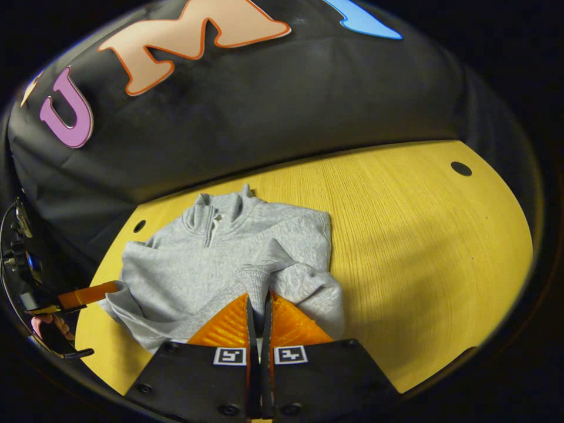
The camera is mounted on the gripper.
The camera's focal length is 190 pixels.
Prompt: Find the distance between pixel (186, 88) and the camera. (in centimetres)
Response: 27.6 cm

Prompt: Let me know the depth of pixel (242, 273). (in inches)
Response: 5.5 in

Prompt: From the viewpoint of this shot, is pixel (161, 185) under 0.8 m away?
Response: Yes

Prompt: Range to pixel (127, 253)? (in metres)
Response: 0.282 m

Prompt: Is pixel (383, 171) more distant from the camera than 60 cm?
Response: No

